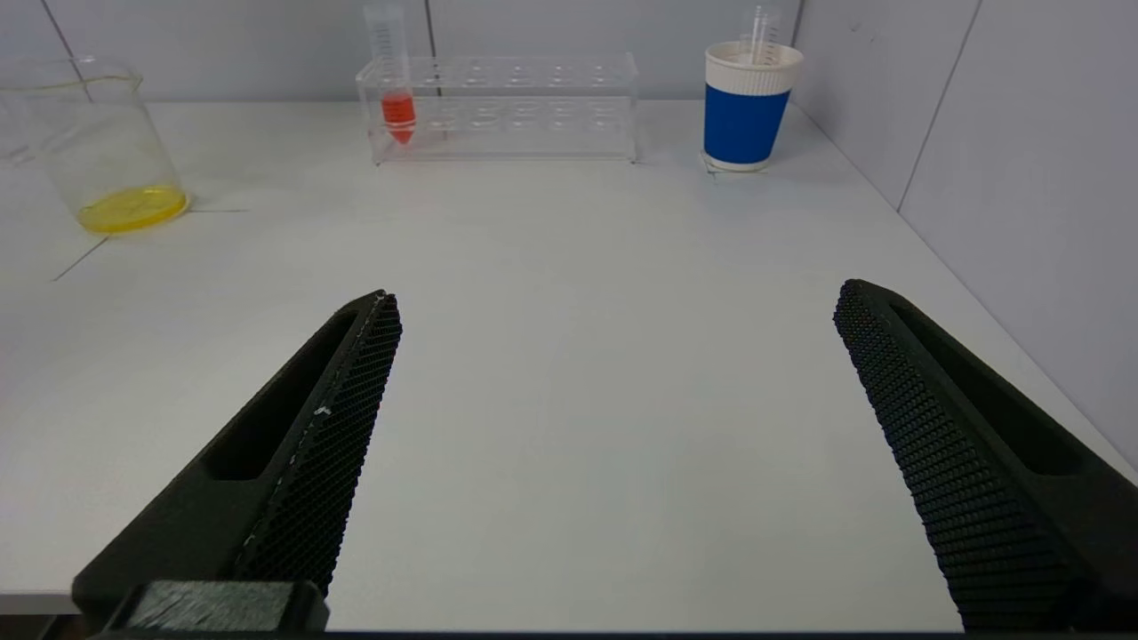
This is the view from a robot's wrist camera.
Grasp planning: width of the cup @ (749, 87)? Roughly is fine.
Approx. 63 millimeters

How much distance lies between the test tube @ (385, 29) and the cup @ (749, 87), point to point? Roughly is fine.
Approx. 303 millimeters

